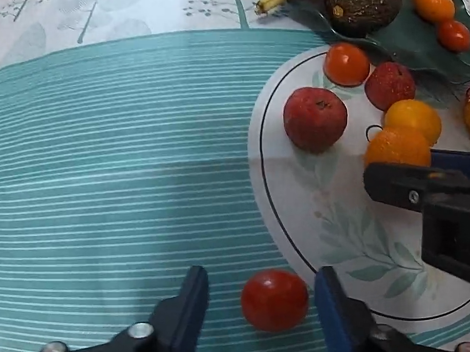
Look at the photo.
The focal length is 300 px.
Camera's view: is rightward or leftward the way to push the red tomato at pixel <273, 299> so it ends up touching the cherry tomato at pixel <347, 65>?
rightward
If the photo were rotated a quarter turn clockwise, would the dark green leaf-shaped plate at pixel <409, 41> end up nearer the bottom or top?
bottom
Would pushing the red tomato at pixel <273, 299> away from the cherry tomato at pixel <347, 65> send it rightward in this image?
no
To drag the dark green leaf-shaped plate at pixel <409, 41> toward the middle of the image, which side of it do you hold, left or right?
left
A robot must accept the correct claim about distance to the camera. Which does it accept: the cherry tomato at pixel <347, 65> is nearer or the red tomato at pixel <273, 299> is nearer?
the red tomato is nearer
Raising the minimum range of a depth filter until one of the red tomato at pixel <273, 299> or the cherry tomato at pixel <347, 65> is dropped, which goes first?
the red tomato
